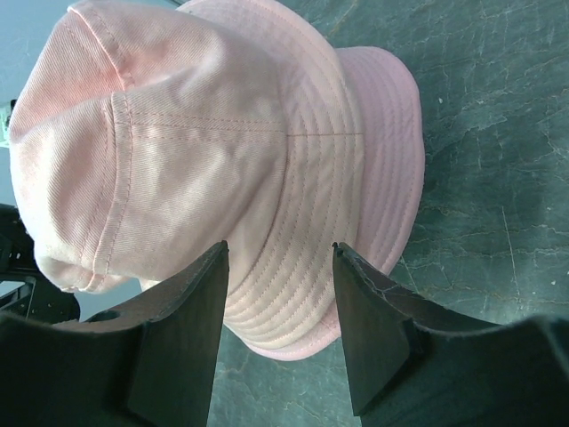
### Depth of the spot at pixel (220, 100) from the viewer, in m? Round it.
About 0.16 meters from the camera.

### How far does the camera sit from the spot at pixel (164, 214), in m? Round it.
Approximately 0.16 meters.

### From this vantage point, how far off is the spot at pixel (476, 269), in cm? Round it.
25 centimeters from the camera.

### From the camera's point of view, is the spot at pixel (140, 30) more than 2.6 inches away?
yep

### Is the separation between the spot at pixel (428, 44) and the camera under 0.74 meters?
yep

